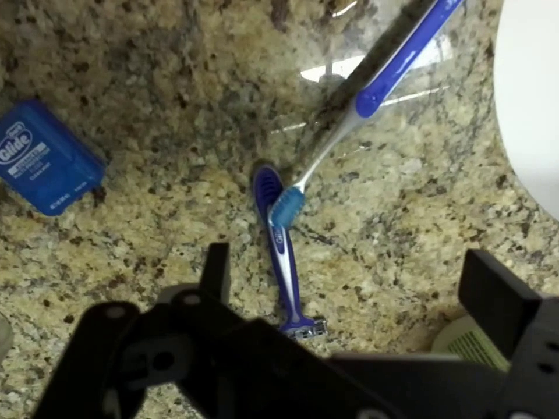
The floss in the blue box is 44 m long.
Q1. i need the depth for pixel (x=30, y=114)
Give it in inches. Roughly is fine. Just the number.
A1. 8

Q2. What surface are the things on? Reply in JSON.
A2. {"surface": "speckled granite-like countertop"}

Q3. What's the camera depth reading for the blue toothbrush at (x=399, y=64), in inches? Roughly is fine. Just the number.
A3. 8

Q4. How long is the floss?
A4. 44 m

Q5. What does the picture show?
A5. A black gripper is over a speckled stone surface with a toothbrush, a razor and a blue Glide floss box on it.

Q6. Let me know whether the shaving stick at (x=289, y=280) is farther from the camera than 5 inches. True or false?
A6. true

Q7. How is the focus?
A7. Slightly soft, gripper blurry

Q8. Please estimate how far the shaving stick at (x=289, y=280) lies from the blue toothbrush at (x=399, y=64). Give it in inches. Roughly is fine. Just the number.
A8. 5

